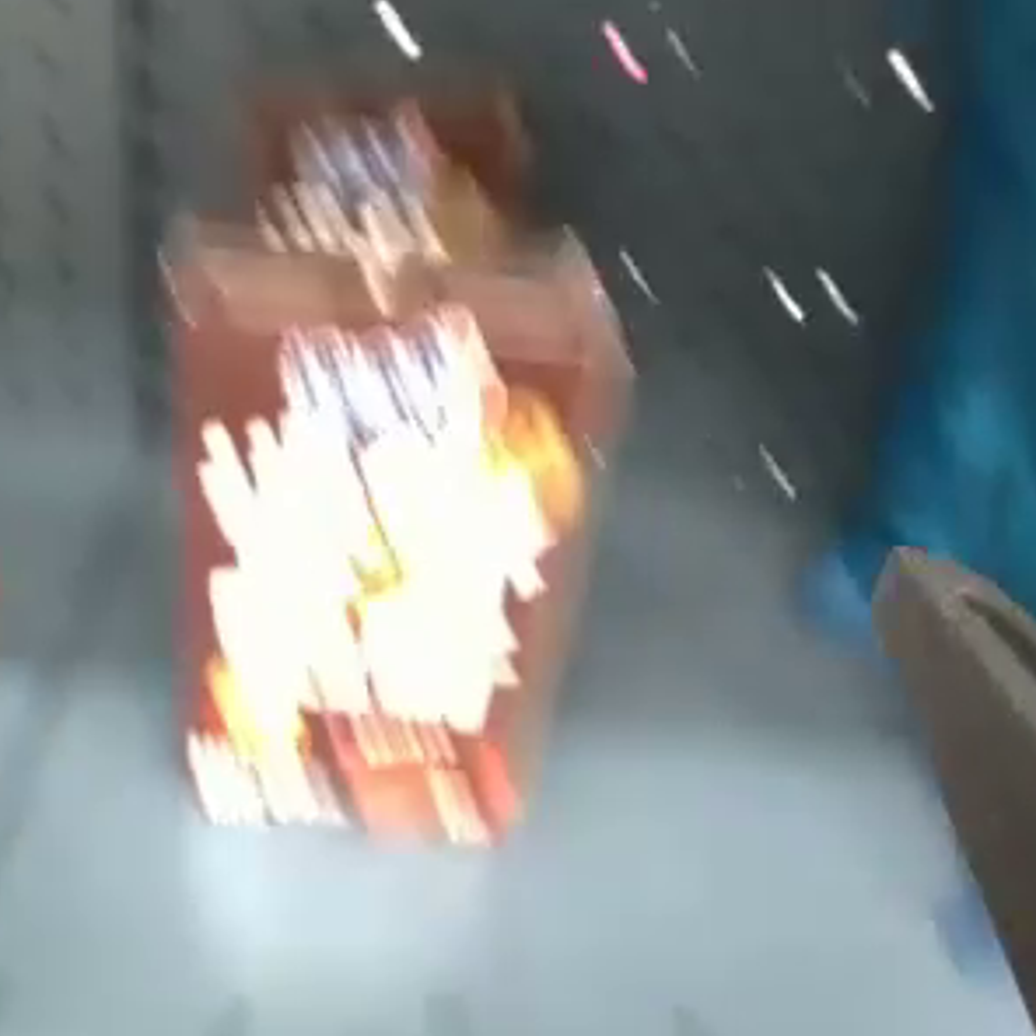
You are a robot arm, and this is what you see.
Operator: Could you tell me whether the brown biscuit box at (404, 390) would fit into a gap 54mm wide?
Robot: no
